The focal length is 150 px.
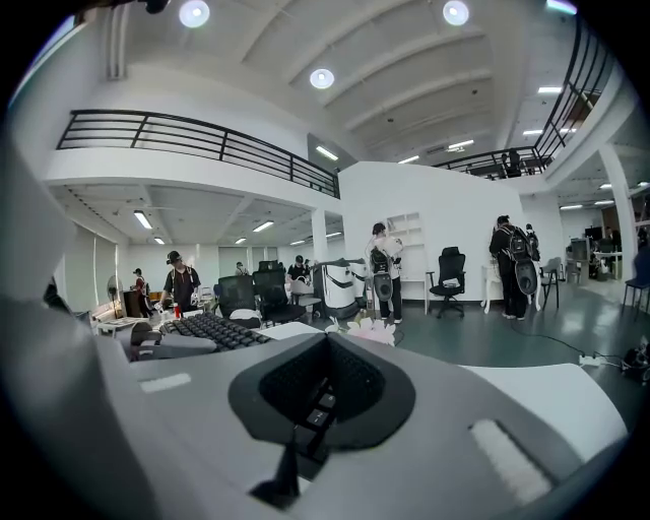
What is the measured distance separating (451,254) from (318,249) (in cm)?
244.0

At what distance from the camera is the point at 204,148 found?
66.00 inches

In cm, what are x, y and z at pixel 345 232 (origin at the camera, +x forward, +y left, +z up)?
(357.3, -44.7, 61.8)

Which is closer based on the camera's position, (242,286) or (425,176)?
(242,286)

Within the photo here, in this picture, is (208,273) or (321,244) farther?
(208,273)

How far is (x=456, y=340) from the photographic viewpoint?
1258 mm

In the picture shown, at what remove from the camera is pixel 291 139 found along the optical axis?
2.971 m

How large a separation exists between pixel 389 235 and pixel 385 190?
95.0 cm

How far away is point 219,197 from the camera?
2365 mm

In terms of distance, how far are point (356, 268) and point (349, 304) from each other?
71.8cm

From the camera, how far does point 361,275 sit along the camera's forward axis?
9.852 feet

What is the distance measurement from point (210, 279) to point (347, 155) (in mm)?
6489

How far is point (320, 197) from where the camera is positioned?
3.202 m

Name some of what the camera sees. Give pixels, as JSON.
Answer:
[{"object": "keyboard", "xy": [214, 330]}]

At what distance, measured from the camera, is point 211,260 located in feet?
16.084

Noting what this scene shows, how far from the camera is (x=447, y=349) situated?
1179mm

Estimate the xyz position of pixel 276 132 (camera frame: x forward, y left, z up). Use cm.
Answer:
(267.0, 108.0, 270.9)

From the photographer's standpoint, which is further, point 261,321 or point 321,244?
point 321,244
